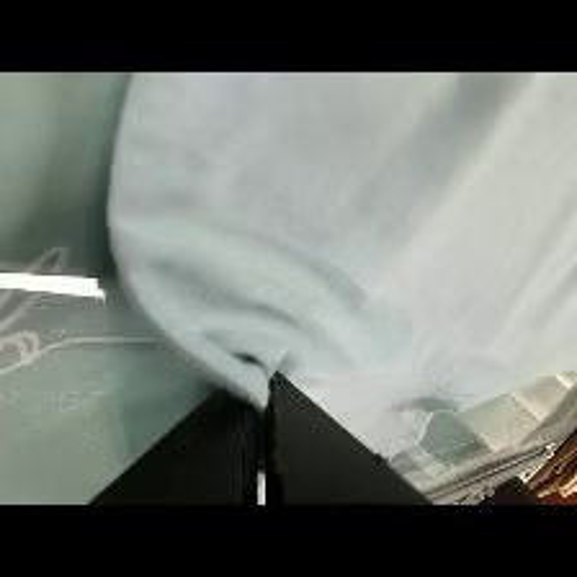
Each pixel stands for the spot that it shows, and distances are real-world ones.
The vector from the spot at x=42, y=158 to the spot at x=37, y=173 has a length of 0.3cm.
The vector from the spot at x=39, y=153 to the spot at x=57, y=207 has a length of 1.3cm.
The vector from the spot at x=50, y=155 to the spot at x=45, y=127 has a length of 0.6cm.
